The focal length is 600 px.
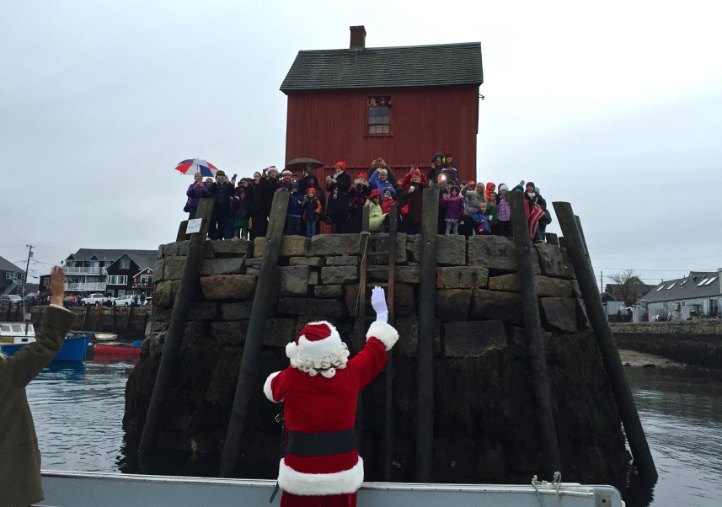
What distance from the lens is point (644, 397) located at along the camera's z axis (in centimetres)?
1914

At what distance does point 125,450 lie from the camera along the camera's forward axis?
9812 millimetres

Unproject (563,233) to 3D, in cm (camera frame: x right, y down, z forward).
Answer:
(311, -30, 919)

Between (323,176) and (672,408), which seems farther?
(672,408)

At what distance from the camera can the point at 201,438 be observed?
8680 mm

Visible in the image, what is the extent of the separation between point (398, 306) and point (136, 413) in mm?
4597

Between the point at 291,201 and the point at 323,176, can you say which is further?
the point at 323,176

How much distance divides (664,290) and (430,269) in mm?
65671

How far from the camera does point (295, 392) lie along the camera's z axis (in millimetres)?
3850

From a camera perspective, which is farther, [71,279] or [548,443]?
[71,279]

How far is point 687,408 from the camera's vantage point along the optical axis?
16.9m

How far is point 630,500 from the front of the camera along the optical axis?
780 centimetres

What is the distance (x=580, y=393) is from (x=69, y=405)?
12.7 m

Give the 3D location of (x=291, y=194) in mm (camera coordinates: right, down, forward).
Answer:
(-1131, -960, 9656)

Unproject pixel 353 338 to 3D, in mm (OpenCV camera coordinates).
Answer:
(-103, 1154, 8141)

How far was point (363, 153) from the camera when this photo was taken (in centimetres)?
1405

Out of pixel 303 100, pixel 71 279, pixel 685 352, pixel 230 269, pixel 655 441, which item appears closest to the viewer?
pixel 230 269

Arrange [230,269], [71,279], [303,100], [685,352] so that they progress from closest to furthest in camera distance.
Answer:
[230,269] < [303,100] < [685,352] < [71,279]

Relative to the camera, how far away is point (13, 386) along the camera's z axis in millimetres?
3102

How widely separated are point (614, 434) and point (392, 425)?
11.0ft

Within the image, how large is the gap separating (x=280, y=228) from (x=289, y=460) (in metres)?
5.18

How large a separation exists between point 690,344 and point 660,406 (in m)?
21.8

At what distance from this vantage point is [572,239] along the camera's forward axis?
9055mm
